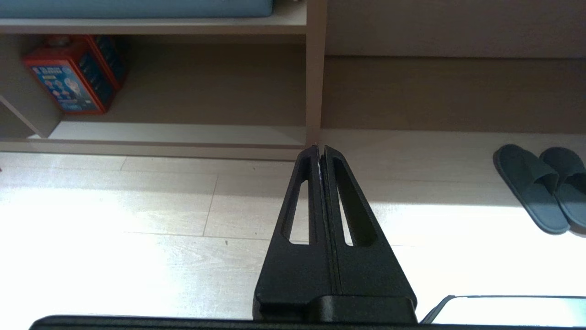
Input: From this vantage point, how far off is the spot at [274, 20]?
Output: Roughly 22.7 inches from the viewpoint.
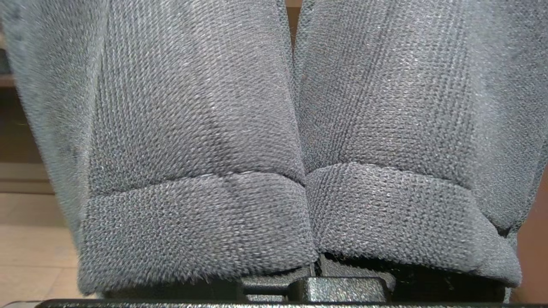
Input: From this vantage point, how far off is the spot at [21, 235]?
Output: Roughly 32.7 inches from the viewpoint.
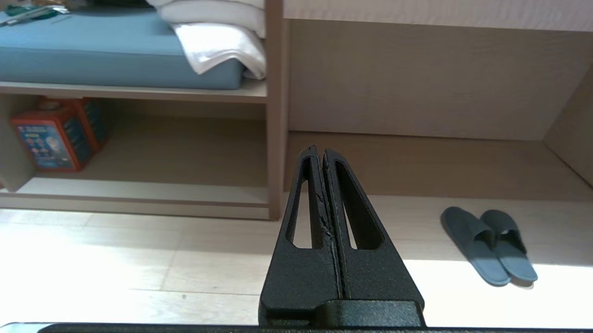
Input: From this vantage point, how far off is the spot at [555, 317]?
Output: Roughly 29.5 inches from the viewpoint.
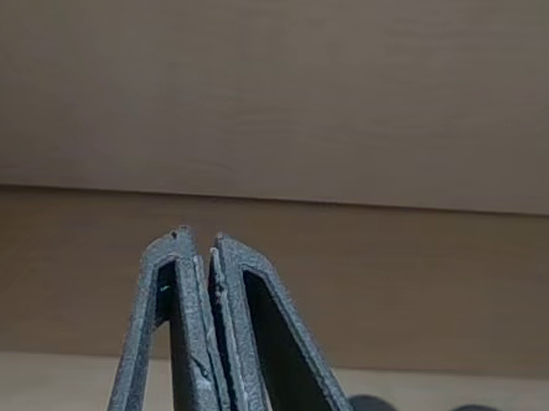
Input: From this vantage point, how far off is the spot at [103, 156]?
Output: Roughly 50.4 inches from the viewpoint.
